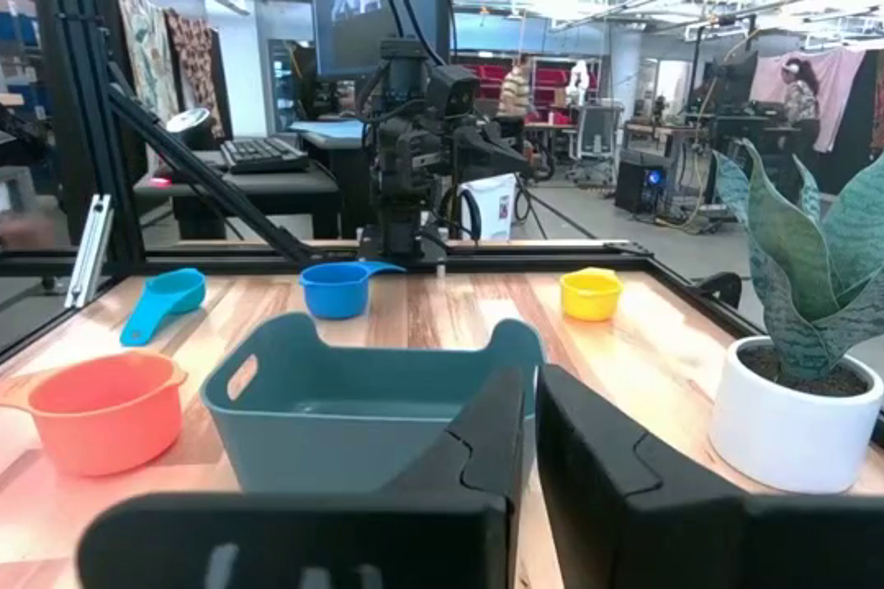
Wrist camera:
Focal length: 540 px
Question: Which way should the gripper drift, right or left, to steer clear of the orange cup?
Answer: right

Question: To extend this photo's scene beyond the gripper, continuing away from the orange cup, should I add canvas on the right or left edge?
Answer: right

